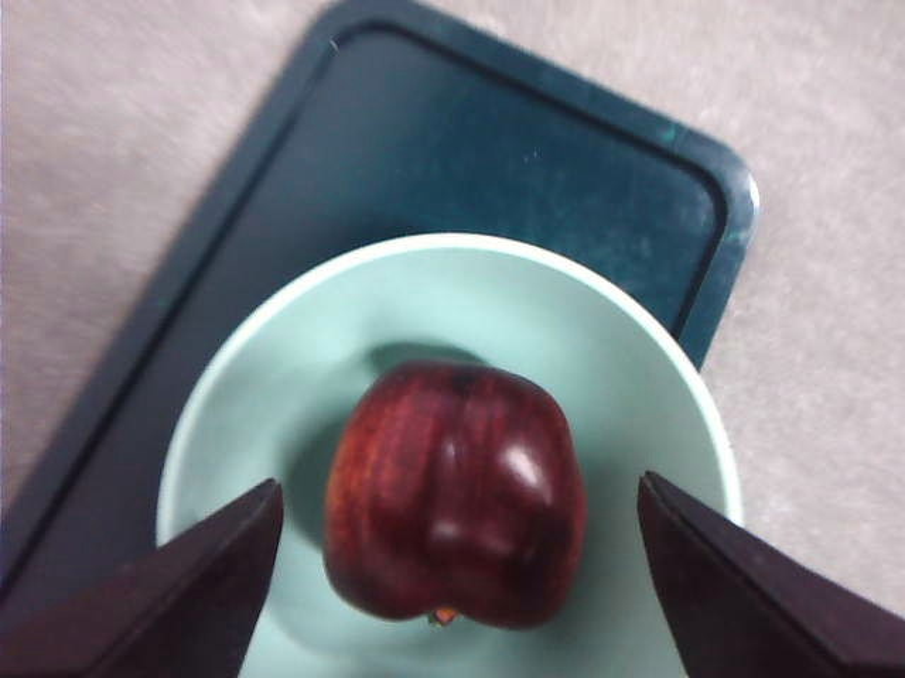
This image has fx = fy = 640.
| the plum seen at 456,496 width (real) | 6.1cm |
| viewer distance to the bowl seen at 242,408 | 15.9cm |
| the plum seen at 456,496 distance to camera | 14.2cm |
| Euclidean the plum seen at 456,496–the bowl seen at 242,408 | 5.8cm |
